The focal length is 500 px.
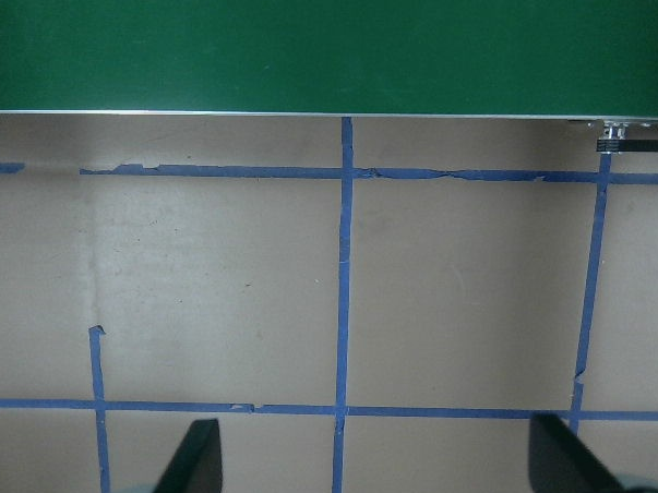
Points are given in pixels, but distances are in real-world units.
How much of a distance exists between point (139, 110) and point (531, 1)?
310 millimetres

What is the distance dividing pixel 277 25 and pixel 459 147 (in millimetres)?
197

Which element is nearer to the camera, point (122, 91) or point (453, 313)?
point (122, 91)

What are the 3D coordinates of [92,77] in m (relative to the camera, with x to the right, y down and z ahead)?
(-0.182, -0.130, 0.389)

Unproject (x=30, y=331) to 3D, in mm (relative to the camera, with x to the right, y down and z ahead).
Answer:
(-300, 85, 510)

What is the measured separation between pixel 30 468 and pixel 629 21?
0.700m

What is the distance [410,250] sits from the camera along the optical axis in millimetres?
486

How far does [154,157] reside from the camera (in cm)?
47.5

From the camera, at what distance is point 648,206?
473 millimetres

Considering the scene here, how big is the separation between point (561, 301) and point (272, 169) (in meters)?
0.309

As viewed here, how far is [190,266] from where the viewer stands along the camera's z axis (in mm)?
494

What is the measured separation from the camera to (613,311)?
19.40 inches

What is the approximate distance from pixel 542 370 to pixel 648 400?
0.381 ft

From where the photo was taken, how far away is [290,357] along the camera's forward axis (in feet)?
1.670

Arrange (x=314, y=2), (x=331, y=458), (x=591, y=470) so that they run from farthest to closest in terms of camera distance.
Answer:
(x=331, y=458) → (x=314, y=2) → (x=591, y=470)

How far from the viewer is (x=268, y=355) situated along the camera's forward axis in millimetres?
509

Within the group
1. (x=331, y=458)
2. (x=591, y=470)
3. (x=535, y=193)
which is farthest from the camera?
(x=331, y=458)

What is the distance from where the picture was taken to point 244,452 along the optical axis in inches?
20.87

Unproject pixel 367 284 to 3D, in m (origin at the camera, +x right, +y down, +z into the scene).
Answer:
(0.037, 0.037, 0.493)

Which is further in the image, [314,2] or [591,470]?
[314,2]

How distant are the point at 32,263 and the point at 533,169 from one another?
1.607ft

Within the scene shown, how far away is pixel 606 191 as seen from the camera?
471mm

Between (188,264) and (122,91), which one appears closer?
(122,91)
